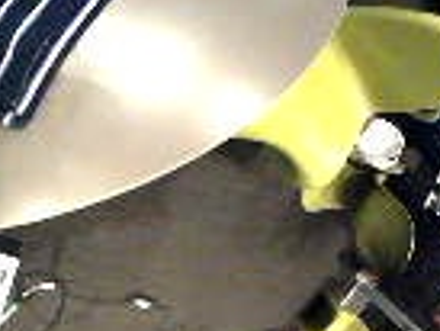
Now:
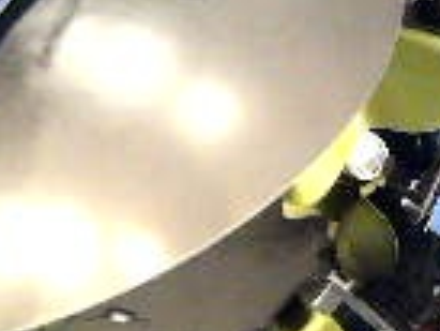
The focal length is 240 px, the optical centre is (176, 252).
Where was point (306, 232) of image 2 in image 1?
[331, 229]
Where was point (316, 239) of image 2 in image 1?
[341, 236]
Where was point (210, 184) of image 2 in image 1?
[170, 124]
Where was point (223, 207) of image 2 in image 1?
[183, 142]
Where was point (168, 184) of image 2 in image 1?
[139, 123]
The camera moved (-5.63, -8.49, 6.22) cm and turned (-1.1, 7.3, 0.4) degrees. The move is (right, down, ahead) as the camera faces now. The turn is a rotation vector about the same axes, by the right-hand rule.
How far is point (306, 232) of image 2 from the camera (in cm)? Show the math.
Same point in image 1: (331, 229)
Lens distortion: too large to triangulate
Estimated depth ≈ 190.1 cm
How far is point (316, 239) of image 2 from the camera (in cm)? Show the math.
Same point in image 1: (341, 236)
Lens distortion: too large to triangulate
Estimated depth ≈ 206.3 cm
